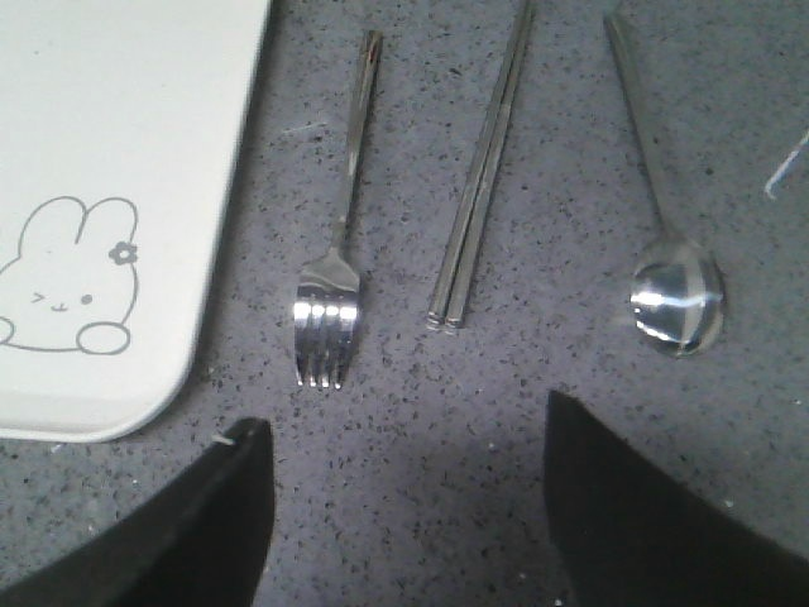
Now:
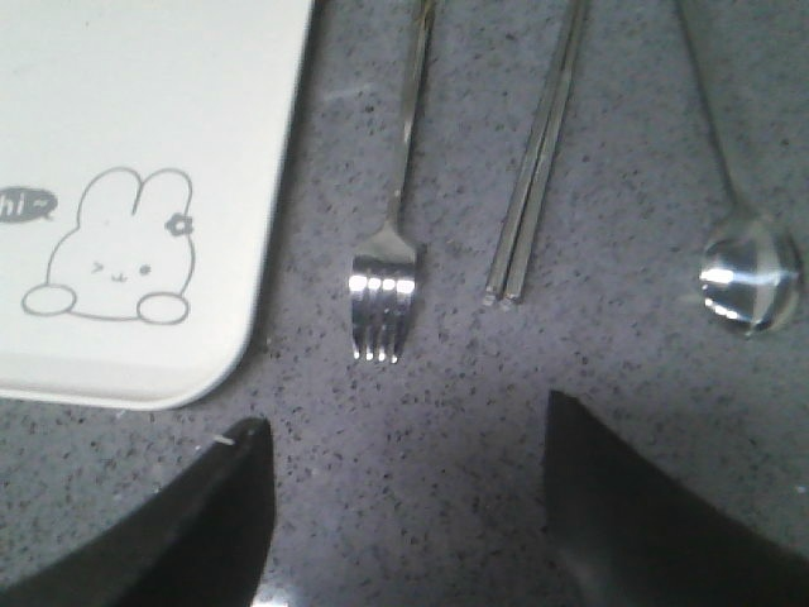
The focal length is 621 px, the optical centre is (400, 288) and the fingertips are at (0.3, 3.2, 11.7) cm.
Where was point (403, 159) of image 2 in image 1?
[349, 187]
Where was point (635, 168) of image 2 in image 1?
[570, 196]
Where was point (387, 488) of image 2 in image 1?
[328, 517]
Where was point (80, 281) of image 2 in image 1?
[19, 312]
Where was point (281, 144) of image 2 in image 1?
[228, 172]
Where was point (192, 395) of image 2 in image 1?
[131, 425]
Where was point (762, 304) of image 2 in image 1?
[691, 325]
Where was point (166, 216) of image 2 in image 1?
[110, 245]
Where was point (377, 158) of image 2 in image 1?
[324, 187]
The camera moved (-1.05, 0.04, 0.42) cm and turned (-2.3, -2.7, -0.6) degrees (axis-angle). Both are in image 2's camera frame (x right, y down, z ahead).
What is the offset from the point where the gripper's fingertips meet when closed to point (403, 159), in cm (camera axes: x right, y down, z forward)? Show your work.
In image 1: (349, 187)
Lens distortion: small
With the camera's turn undone = (349, 187) rotated by (2.3, 2.7, 0.6) degrees = (379, 161)
Shift in x = 379 - 403 = -24 px
Pixels from centre = 379 - 400 = -21 px
Depth = (focal length * move right - pixels from centre * move ahead) / shift = (621 * (-1.05) - (-21) * 0.42) / (-24) = (-652.05 - (-8.82)) / (-24) = -643.23 / (-24) = 26.8 cm
Right of the camera = (x - centre x) * depth / focal length = (403 - 400) * 26.8 / 621 = 0.1 cm
Down from the camera = (y - centre y) * depth / focal length = (159 - 288) * 26.8 / 621 = -5.6 cm
Offset = (right, down, depth) - fingertips = (0.1, -5.6, 26.8) - (0.3, 3.2, 11.7) = (-0.2, -8.8, 15.1) cm
Would the fingertips close on that exact spot? no
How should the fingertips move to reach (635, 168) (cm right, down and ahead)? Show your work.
In image 1: (570, 196)
Lens distortion: small, but the point shifts too little to triangulate reliably
Depth ~ 26.0 cm
Right of the camera = (x - centre x) * depth / focal length = (635 - 400) * 26.0 / 621 = 9.8 cm
Down from the camera = (y - centre y) * depth / focal length = (168 - 288) * 26.0 / 621 = -5.0 cm
Offset = (right, down, depth) - fingertips = (9.8, -5.0, 26.0) - (0.3, 3.2, 11.7) = (9.5, -8.2, 14.3) cm
Would the fingertips close on that exact spot? no
